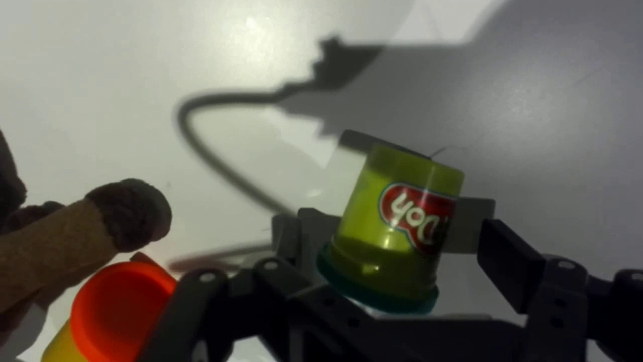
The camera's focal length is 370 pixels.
Operator: How far away from the viewer does the surface at (423,57) sit? Report lengths in centimetres. Number only.
Robot: 15.6
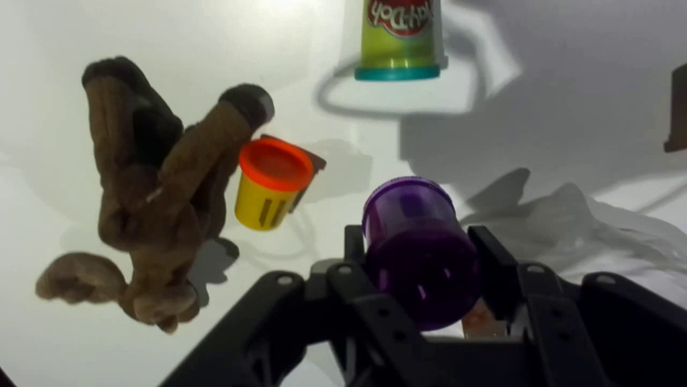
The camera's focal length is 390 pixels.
Operator: How far away from the viewer does the surface at (160,153) sit? Report lengths in centimetres. Number only.
Robot: 27.9
